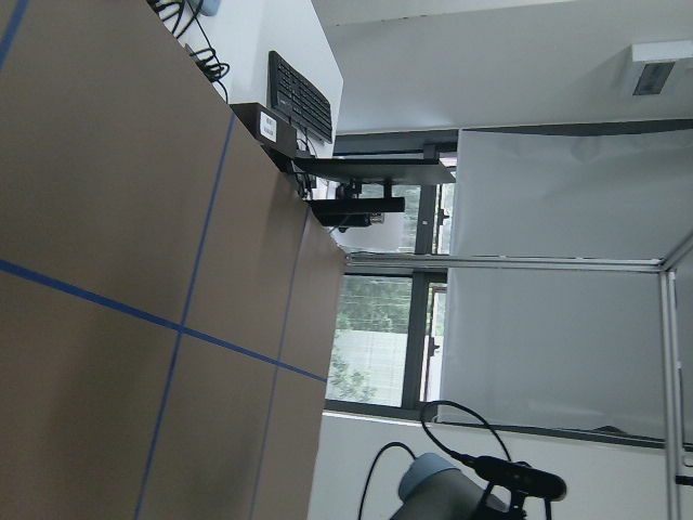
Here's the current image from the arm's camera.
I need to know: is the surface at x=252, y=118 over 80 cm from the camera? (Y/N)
Y

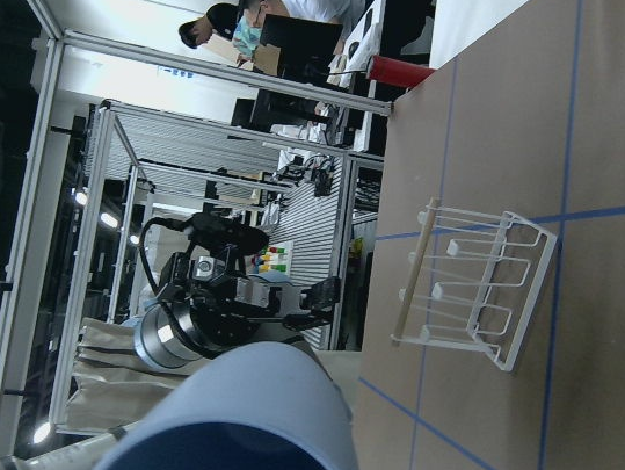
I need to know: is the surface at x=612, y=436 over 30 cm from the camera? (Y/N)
Y

